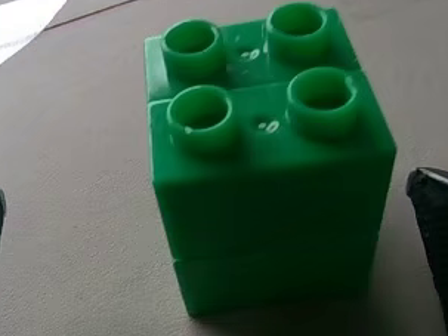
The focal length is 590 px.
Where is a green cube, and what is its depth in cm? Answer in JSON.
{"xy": [266, 157], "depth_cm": 7.9}
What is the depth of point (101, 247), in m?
0.116
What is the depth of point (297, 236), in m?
0.088
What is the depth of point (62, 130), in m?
0.145
